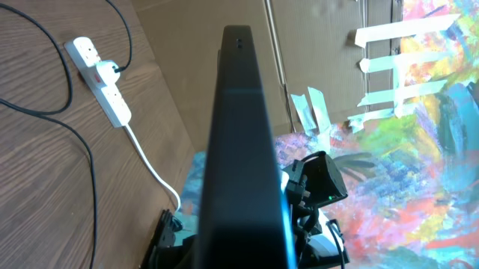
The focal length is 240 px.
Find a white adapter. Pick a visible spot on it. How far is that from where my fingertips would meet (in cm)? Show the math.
Where the fingertips would meet: pixel (237, 220), depth ≈ 9.5 cm
White adapter: pixel (97, 70), depth ≈ 49.7 cm
Forward = object depth - fingertip depth = 49.7 - 9.5 = 40.2 cm
Right of the fingertips ≈ -29.2 cm
Down from the fingertips ≈ -16.6 cm
Straight-line distance = sqrt(forward^2 + right^2 + down^2) = sqrt(40.2^2 + (-29.2)^2 + (-16.6)^2) = 52.4 cm
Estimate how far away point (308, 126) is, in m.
1.03
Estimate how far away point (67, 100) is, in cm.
46.8
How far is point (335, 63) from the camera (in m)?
0.90
